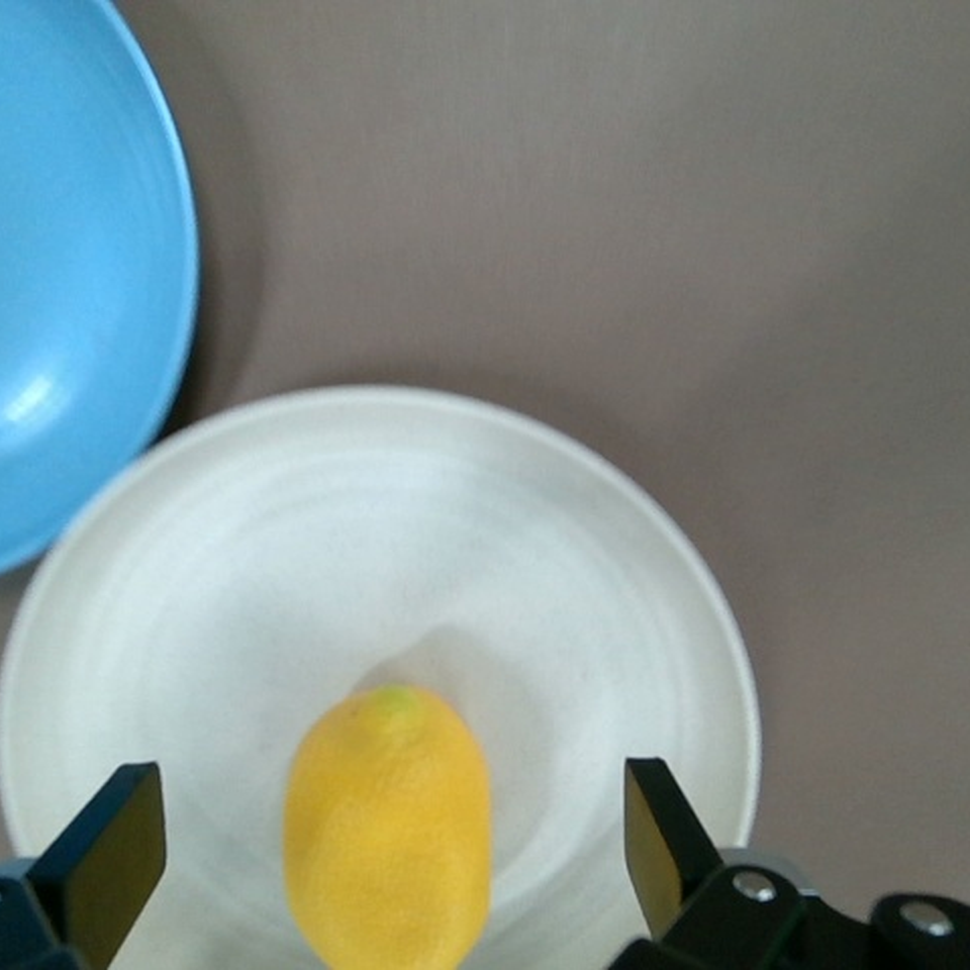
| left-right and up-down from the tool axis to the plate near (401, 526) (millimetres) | left 2, then up 39 |
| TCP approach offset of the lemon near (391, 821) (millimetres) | 32 |
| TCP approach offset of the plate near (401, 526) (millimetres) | 83 |
